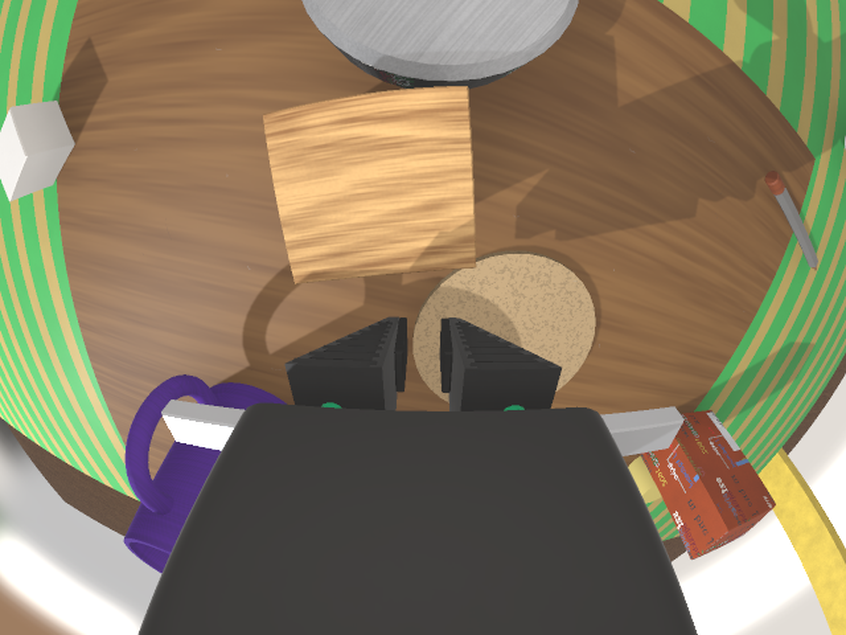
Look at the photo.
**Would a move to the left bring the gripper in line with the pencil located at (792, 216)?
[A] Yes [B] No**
[B]

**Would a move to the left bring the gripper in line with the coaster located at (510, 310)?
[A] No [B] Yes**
[A]

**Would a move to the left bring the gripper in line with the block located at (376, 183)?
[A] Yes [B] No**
[A]

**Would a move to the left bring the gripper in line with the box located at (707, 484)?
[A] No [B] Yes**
[A]

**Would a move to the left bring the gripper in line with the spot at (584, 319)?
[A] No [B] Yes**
[A]

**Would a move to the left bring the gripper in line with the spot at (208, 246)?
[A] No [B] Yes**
[B]

